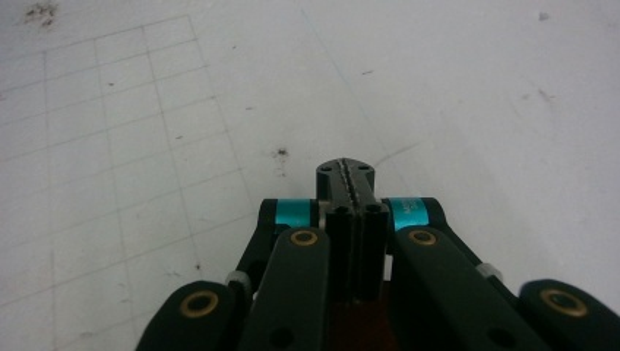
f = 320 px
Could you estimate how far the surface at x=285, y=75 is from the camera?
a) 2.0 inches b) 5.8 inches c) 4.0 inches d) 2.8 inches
b) 5.8 inches
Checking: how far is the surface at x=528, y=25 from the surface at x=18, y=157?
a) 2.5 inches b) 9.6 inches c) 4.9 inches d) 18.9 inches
b) 9.6 inches
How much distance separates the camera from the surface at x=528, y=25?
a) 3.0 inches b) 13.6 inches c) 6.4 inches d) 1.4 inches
c) 6.4 inches
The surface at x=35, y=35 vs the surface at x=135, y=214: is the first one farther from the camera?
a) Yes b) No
a) Yes
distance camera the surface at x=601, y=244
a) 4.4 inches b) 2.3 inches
a) 4.4 inches
